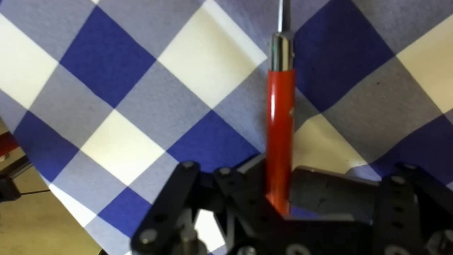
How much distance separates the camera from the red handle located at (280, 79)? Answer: 12.2 centimetres
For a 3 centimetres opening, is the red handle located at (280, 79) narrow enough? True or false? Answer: True
